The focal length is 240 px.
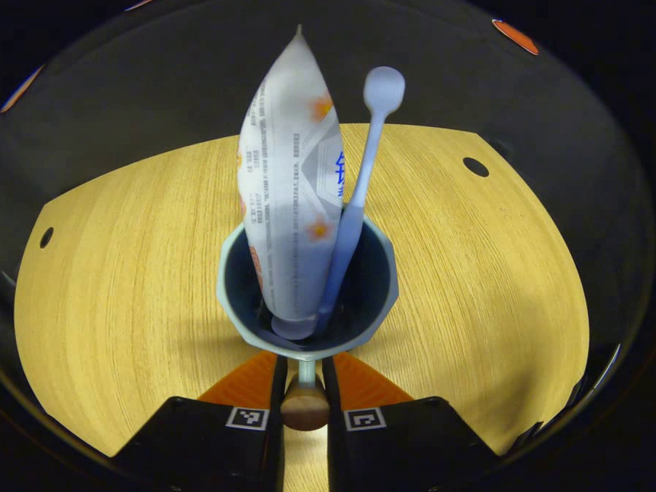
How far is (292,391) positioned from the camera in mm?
89

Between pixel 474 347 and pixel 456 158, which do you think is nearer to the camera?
pixel 474 347

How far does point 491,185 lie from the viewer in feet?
1.121

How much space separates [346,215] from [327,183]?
0.026 meters

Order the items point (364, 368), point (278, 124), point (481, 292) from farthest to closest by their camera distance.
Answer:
point (481, 292)
point (364, 368)
point (278, 124)

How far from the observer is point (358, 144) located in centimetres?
36.2

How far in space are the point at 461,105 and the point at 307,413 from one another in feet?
2.128

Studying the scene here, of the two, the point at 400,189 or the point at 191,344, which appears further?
the point at 400,189

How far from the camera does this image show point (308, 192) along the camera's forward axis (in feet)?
0.241

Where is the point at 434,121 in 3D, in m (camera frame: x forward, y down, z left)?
(0.431, -0.328, -0.259)

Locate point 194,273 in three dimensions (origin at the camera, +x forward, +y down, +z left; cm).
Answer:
(23.0, 3.6, 15.0)

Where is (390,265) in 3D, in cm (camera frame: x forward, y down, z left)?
(10.4, 1.0, -2.9)

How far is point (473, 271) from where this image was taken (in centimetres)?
24.6

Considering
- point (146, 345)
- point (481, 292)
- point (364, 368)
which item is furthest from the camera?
point (481, 292)

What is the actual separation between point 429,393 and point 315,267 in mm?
203

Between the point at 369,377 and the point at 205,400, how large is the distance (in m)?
0.079

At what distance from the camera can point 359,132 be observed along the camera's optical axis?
0.383 m

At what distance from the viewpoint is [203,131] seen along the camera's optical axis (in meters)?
0.331

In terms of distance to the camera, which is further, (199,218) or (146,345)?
(199,218)

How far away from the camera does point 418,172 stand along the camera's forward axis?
0.339 metres

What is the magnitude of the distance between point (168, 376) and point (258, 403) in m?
0.180

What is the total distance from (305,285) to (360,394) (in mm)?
64

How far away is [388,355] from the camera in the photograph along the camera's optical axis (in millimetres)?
193
